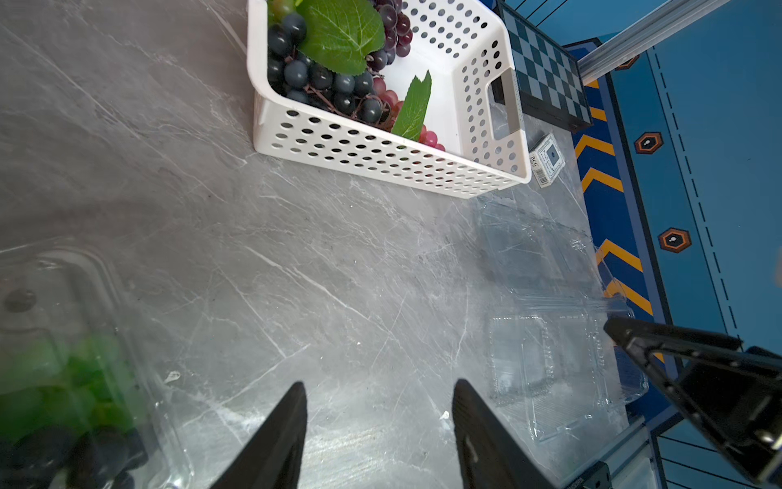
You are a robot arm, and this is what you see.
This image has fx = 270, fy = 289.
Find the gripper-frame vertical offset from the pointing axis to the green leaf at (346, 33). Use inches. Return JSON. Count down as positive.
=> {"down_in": -5.1}
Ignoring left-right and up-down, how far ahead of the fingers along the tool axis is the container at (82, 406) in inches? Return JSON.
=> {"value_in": 1.4}
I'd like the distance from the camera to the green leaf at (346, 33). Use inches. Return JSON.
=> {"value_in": 8.8}
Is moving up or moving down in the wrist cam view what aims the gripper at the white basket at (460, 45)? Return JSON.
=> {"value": "up"}
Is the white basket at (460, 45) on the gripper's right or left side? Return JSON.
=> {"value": "right"}
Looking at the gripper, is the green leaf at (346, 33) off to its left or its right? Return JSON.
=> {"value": "left"}
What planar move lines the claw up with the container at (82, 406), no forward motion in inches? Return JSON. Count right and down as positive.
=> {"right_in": -6.6, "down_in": 2.3}
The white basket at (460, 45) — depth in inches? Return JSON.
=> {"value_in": 14.6}
